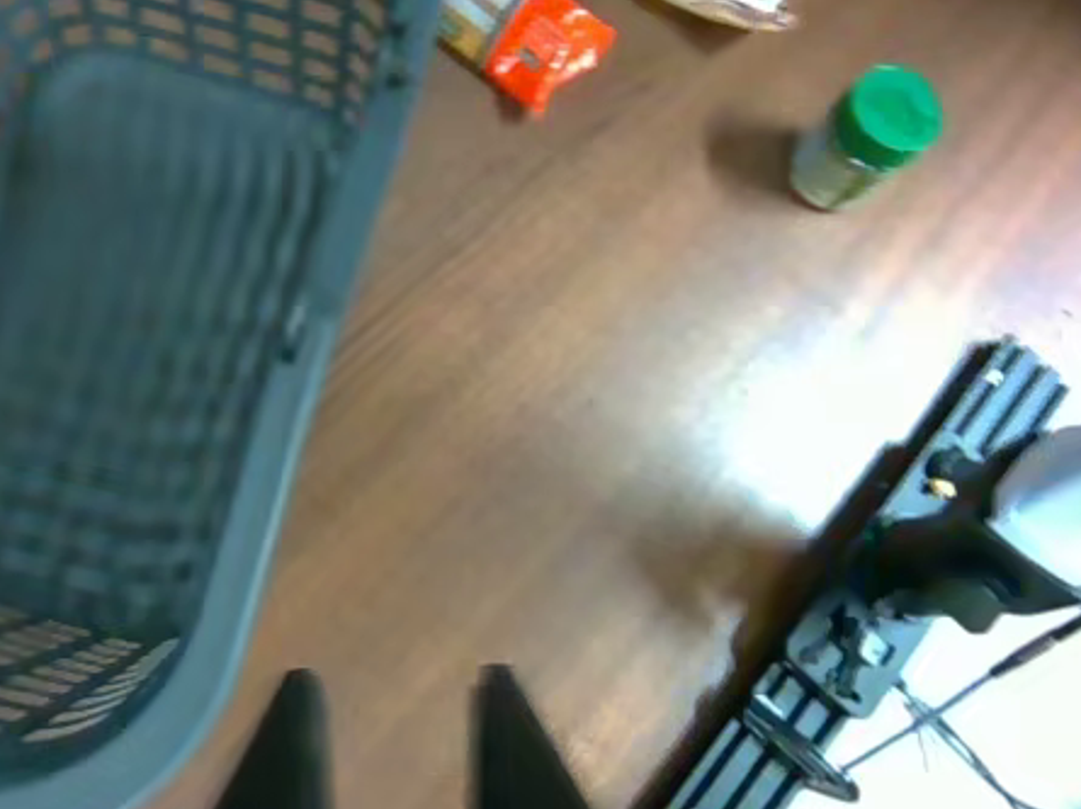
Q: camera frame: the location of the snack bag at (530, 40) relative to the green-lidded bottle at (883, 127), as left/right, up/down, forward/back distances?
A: 222 mm left, 82 mm up and 53 mm forward
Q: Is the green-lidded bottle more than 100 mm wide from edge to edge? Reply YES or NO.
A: NO
